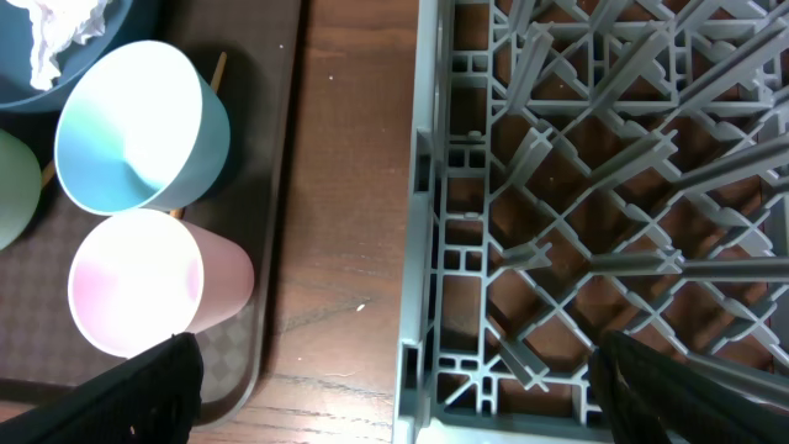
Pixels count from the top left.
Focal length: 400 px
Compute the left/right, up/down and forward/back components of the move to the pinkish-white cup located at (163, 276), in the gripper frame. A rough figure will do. left: 15 cm, down: 7 cm and forward: 15 cm
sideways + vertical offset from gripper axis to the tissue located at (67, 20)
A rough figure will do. left: 25 cm and up: 8 cm
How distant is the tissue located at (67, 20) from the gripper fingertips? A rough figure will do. approx. 38 cm
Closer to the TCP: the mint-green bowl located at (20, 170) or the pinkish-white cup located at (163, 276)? the pinkish-white cup
